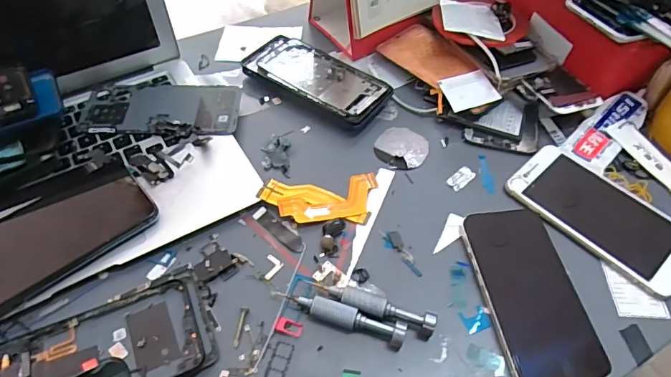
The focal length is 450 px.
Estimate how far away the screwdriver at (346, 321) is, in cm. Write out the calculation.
Opposite edges: (271, 292), (404, 340)
Physical size across the view ≈ 10.7 cm
Size in the image = √((404 − 271)² + (340 − 292)²) = 141 px
Distance = focal length × physical size ÷ size in the image = 450 × 10.7 ÷ 141 = 34.1 cm
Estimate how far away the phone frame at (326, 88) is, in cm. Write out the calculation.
Opposite edges: (257, 48), (379, 113)
Physical size across the view ≈ 15.3 cm
Size in the image = √((379 − 257)² + (113 − 48)²) = 138 px
Distance = focal length × physical size ÷ size in the image = 450 × 15.3 ÷ 138 = 49.9 cm
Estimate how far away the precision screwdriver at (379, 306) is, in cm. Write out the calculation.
Opposite edges: (311, 278), (433, 332)
Physical size across the view ≈ 10.2 cm
Size in the image = √((433 − 311)² + (332 − 278)²) = 133 px
Distance = focal length × physical size ÷ size in the image = 450 × 10.2 ÷ 133 = 34.5 cm
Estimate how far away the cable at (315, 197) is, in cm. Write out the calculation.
Opposite edges: (257, 195), (377, 187)
Physical size across the view ≈ 11.0 cm
Size in the image = √((377 − 257)² + (195 − 187)²) = 120 px
Distance = focal length × physical size ÷ size in the image = 450 × 11.0 ÷ 120 = 41.2 cm
